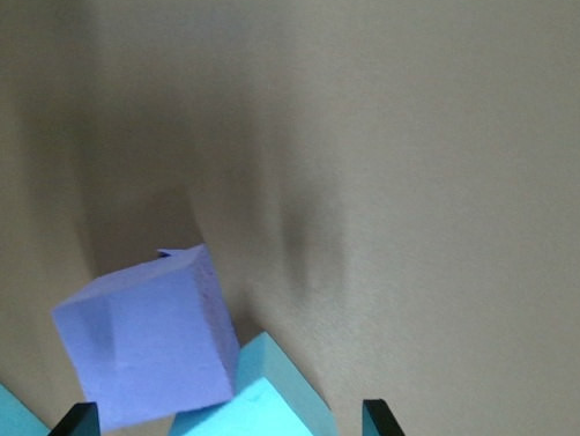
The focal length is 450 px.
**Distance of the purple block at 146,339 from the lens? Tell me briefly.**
It's roughly 18.1 cm from the lens.

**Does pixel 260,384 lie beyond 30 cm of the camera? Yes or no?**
no

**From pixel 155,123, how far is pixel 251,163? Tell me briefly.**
Around 5.2 cm.

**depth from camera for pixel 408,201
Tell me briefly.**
Roughly 23.6 cm from the viewpoint.

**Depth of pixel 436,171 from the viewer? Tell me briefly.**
About 23.6 cm from the camera.

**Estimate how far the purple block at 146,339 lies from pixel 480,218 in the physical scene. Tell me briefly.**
Roughly 17.7 cm in a straight line.

